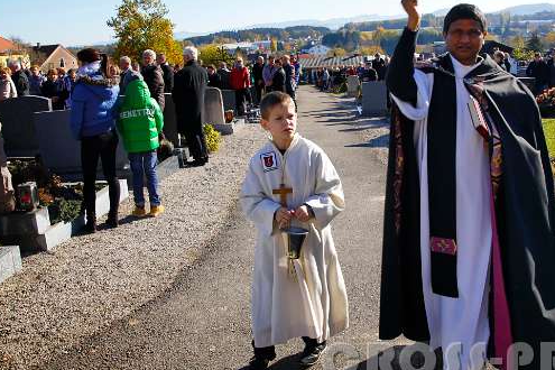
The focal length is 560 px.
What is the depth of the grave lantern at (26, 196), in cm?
617.2
